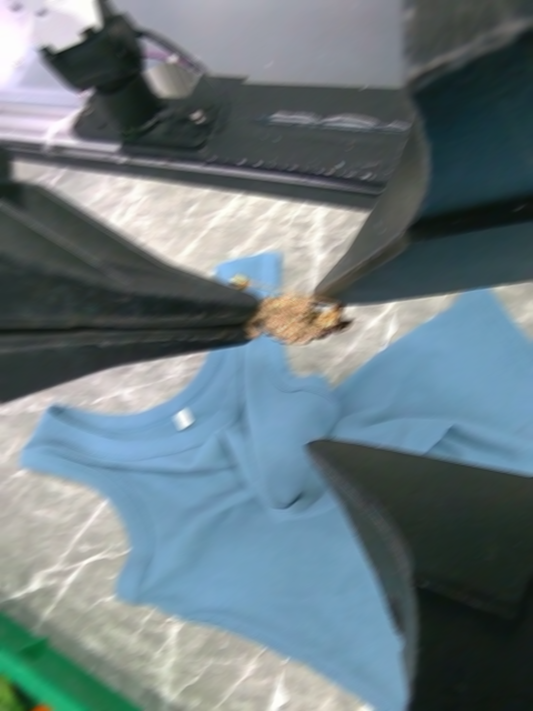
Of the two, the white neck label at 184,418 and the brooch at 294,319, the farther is the white neck label.
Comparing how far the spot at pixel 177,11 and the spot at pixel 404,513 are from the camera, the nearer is the spot at pixel 404,513.
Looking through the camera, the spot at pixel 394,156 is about 0.440m away.
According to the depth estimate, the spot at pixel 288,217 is 0.449m from the camera.
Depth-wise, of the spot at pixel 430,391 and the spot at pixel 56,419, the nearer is the spot at pixel 430,391.
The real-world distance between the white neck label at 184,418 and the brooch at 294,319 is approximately 0.294m.
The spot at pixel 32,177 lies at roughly 0.571m from the camera.
